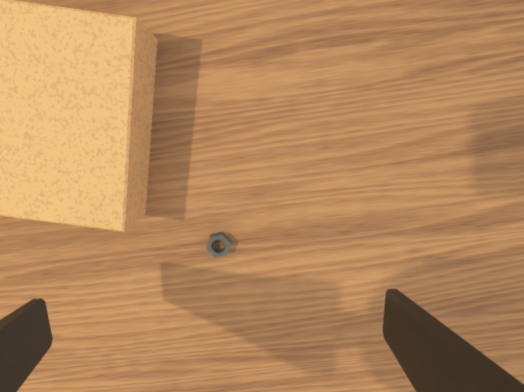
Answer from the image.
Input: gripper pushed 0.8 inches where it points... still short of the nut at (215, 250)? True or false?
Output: True.
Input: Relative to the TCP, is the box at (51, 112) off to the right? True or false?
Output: False.
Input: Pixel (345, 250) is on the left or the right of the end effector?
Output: Right.
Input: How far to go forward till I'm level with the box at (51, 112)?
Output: 0.019 metres.
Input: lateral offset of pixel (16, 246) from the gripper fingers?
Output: Left 0.094 metres.
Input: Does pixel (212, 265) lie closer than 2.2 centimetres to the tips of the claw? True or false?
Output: False.
